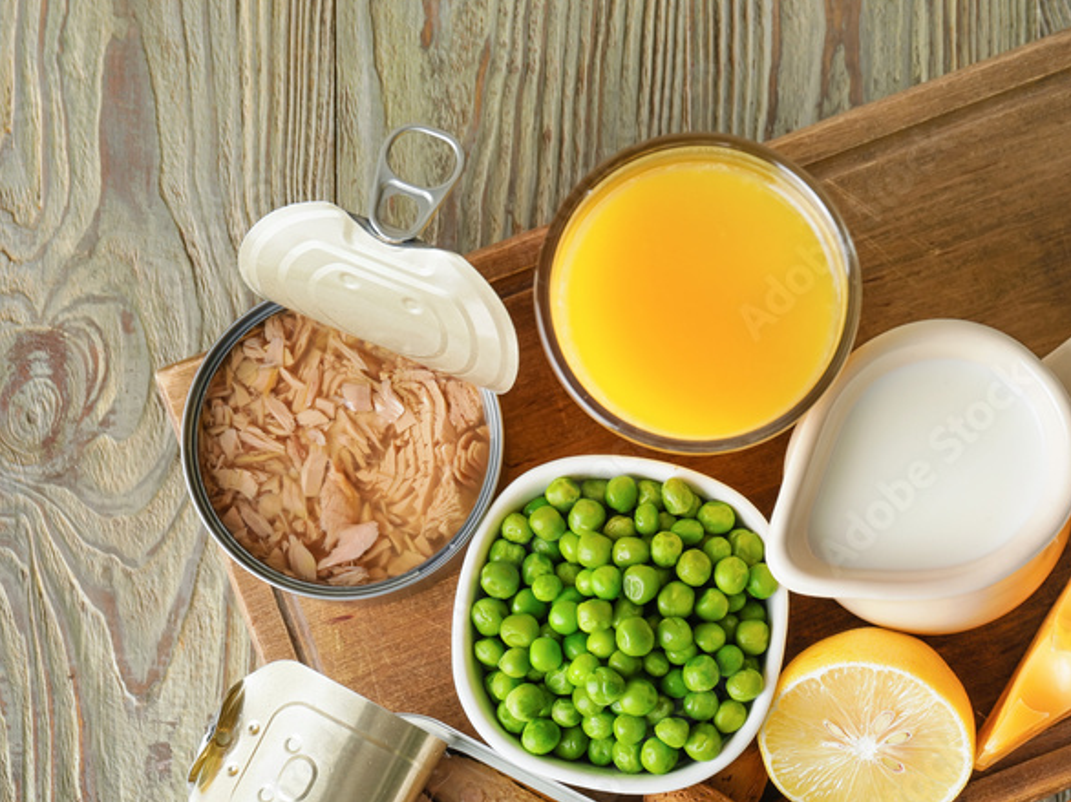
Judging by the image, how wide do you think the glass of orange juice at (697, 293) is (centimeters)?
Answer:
Best guess: 8 centimeters.
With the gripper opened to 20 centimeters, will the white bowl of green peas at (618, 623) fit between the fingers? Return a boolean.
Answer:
true
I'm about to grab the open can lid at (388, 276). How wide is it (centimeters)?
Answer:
7 centimeters, roughly.
